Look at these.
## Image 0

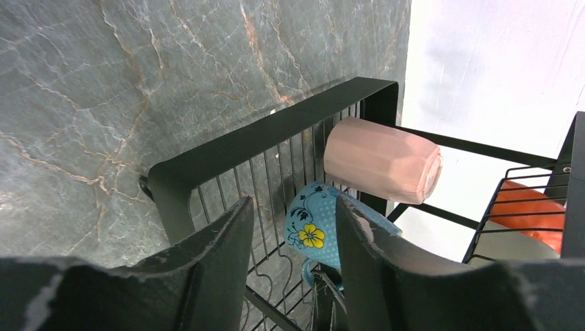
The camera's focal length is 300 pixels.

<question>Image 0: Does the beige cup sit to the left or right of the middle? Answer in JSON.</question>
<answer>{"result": "right"}</answer>
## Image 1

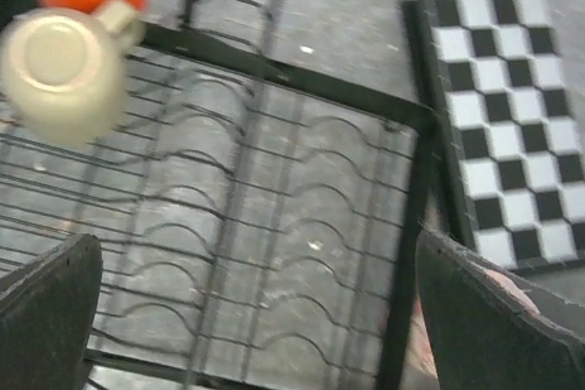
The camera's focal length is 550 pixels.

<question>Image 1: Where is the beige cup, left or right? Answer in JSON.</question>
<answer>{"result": "left"}</answer>
